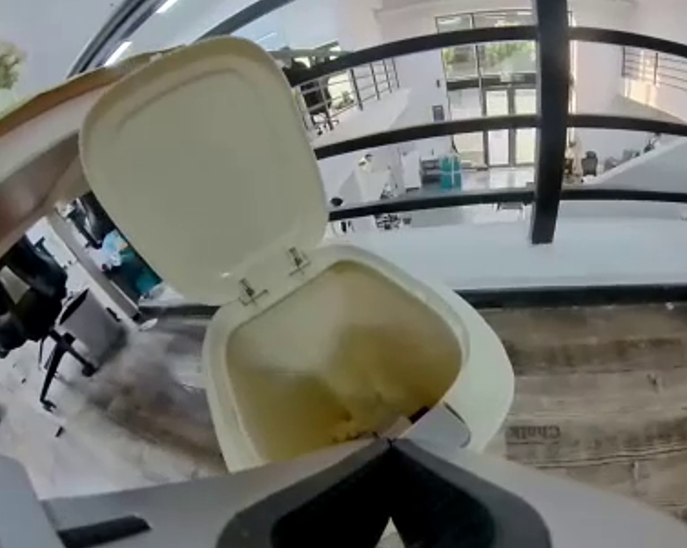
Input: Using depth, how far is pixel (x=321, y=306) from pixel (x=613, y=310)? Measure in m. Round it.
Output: 0.71 m
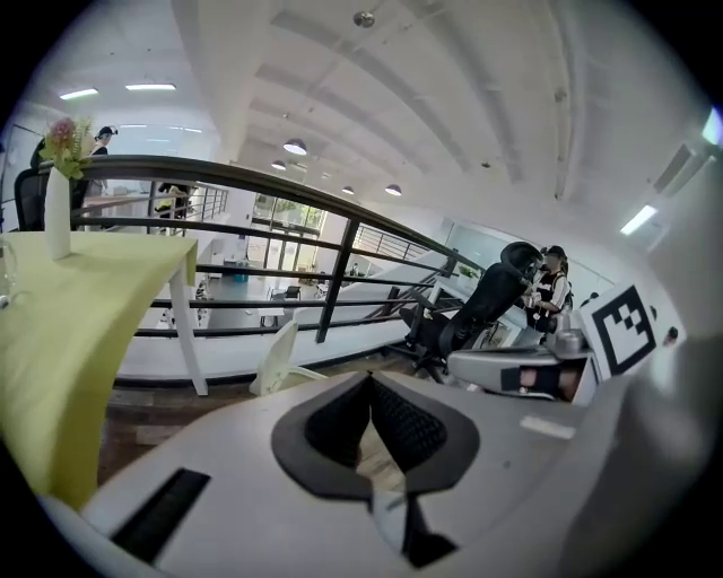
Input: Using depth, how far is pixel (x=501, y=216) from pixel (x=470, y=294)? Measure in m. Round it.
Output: 3.94 m
